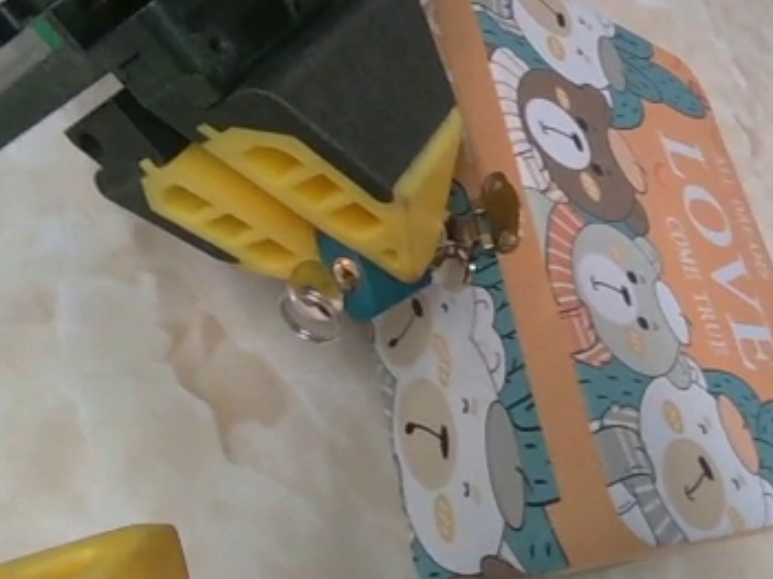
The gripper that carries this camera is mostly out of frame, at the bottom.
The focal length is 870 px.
TCP approach offset of the padlock @ (379, 282):
4.3in
the box @ (639, 340) lateral position vs fingertips:
right: 1.4in
required lateral move for the padlock @ (379, 282):
left
fingertips to the box @ (639, 340) along approach axis:
4.9in
